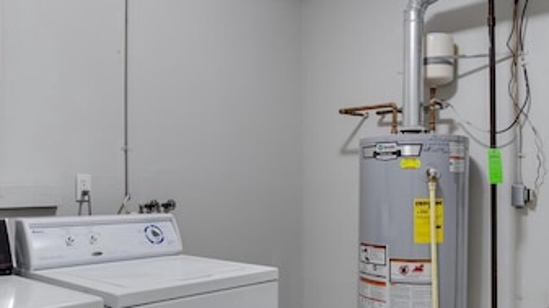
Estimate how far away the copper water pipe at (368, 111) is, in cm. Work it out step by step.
Opposite edges: (338, 109), (398, 131)
True size ≈ 35.7 cm
Size in pixels = sqrt((398 - 338)^2 + (131 - 109)^2) = 64 px
Focal length ≈ 540 px
Depth = focal length * true size / size in pixels = 540 * 35.7 / 64 = 301.2 cm
